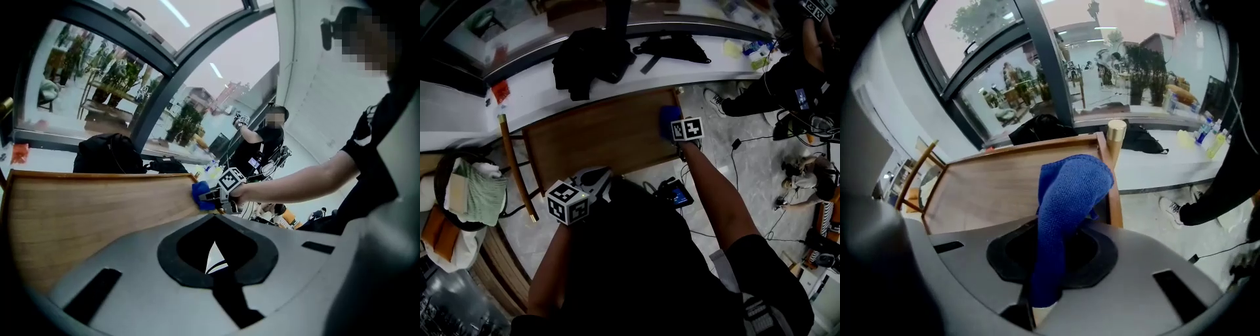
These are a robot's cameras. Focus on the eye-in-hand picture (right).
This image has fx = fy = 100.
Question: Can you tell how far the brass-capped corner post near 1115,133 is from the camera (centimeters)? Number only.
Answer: 12

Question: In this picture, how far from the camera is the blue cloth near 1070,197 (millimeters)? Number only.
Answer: 66

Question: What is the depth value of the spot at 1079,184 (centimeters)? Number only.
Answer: 7

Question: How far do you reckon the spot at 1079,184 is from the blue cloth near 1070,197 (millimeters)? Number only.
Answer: 12

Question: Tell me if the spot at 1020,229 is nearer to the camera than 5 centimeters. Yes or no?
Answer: No.

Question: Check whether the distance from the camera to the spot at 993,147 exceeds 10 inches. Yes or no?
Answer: Yes.

